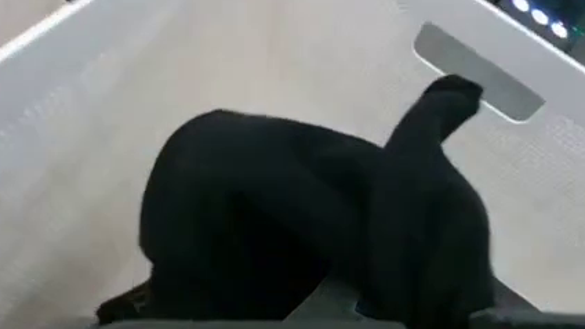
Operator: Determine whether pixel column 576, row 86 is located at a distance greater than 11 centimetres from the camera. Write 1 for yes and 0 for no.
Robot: 1
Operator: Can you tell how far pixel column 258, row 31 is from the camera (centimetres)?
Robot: 30.7 centimetres
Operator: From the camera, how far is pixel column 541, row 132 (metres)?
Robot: 0.244 metres
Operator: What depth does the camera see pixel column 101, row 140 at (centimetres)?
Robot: 23.7 centimetres
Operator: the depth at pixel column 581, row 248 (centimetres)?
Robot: 27.5 centimetres
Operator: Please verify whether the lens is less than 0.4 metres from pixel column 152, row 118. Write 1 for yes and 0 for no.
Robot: 1
